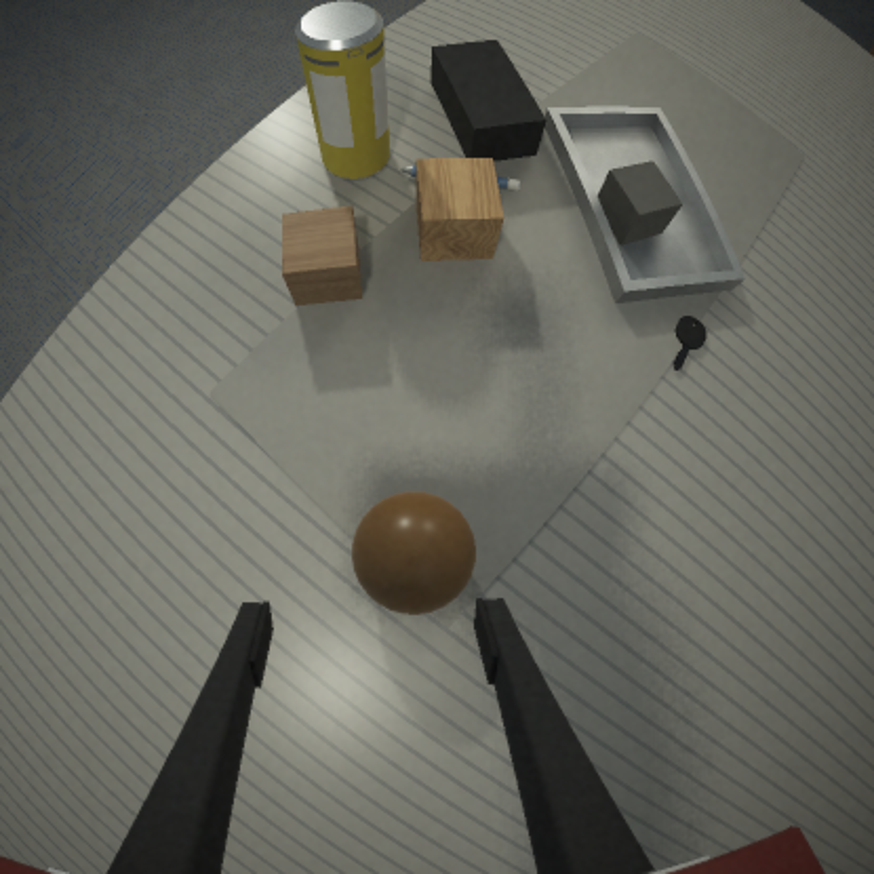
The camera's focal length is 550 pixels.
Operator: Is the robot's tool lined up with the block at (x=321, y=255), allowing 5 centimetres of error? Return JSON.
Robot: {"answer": false}
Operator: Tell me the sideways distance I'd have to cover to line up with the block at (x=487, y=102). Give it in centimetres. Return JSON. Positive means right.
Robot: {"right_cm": 8.7}
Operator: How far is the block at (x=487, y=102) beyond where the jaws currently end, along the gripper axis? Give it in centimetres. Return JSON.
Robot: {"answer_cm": 29.1}
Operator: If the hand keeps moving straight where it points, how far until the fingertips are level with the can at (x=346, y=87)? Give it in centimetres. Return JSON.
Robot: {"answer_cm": 22.7}
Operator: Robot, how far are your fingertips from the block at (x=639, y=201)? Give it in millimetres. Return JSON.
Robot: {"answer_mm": 326}
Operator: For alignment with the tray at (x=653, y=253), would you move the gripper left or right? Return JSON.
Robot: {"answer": "right"}
